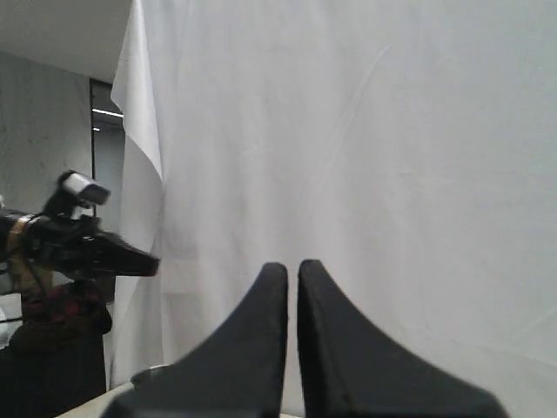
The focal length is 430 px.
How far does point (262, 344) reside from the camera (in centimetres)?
7.3

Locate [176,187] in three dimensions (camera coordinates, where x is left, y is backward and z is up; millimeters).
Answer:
(224, -947, 11)

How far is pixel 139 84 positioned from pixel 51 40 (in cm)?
395.3

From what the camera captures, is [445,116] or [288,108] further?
[288,108]

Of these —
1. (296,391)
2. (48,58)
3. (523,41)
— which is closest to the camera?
(523,41)

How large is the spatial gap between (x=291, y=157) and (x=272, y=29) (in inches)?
10.31

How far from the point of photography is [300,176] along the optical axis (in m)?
0.825

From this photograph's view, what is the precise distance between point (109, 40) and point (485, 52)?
437.5 centimetres

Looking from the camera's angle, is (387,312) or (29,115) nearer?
(387,312)

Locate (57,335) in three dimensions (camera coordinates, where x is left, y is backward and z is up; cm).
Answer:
(46.6, -91.9, -30.4)

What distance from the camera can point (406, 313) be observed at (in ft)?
2.389

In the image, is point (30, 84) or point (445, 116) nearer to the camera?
point (445, 116)

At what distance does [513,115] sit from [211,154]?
0.562m

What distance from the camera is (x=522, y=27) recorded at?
652 millimetres

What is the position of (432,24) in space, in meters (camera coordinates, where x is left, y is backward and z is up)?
(-0.255, -0.715, 0.277)

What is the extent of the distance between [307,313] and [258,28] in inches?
34.12

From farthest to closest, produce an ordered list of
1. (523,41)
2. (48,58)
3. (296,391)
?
(48,58) → (296,391) → (523,41)

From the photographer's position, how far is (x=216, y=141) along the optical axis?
0.915 metres

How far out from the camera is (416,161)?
2.376ft

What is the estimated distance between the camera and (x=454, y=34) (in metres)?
0.698

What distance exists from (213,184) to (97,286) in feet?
1.948

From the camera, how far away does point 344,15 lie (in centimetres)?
79.2

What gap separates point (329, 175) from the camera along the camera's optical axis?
0.799 meters
